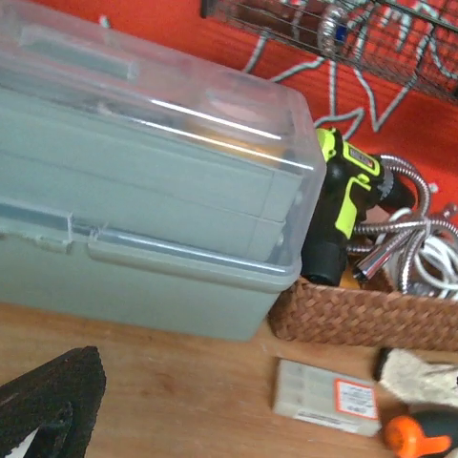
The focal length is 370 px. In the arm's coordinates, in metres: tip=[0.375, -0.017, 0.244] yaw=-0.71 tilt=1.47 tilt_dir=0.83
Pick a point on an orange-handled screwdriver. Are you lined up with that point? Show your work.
Orange-handled screwdriver: pixel (426, 433)
Going straight down, the gripper lands: below the image
Error right in the image ≈ 0.189 m
Error up in the image ≈ 0.115 m
Image right, in the arm's axes = (cos(yaw), sin(yaw)) = (cos(-0.71), sin(-0.71)) = (0.758, -0.652)
Image up, in the arm's axes = (-sin(yaw), cos(yaw)) = (0.652, 0.758)
Move = error right × image right + error up × image up = 0.189 × (0.758, -0.652) + 0.115 × (0.652, 0.758) = (0.218, -0.036) m
New position = tip + move = (0.375, -0.017) + (0.218, -0.036) = (0.593, -0.053) m
Distance to move = √(0.218² + (-0.036)²) = 0.221 m
Lined up (within 0.02 m)? 0.221 ≥ 0.02, so no
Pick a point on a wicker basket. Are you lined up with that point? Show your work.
Wicker basket: pixel (310, 312)
Going straight down, the gripper lands: below the image
Error right in the image ≈ 0.084 m
Error up in the image ≈ 0.212 m
Image right, in the arm's axes = (cos(yaw), sin(yaw)) = (cos(-0.71), sin(-0.71)) = (0.758, -0.652)
Image up, in the arm's axes = (-sin(yaw), cos(yaw)) = (0.652, 0.758)
Move = error right × image right + error up × image up = 0.084 × (0.758, -0.652) + 0.212 × (0.652, 0.758) = (0.202, 0.106) m
New position = tip + move = (0.375, -0.017) + (0.202, 0.106) = (0.577, 0.089) m
Distance to move = √(0.202² + 0.106²) = 0.228 m
Lined up (within 0.02 m)? 0.228 ≥ 0.02, so no
